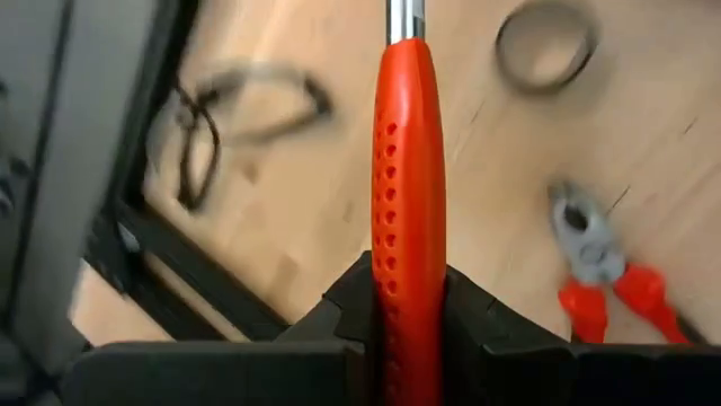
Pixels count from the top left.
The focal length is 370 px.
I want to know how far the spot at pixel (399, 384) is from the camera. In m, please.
0.077m
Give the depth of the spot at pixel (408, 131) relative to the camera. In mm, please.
82mm
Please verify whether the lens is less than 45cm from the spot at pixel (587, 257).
yes
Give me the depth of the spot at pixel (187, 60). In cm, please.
27.3cm
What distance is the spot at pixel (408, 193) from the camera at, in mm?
81mm
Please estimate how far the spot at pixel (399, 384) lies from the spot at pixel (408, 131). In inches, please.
2.2in
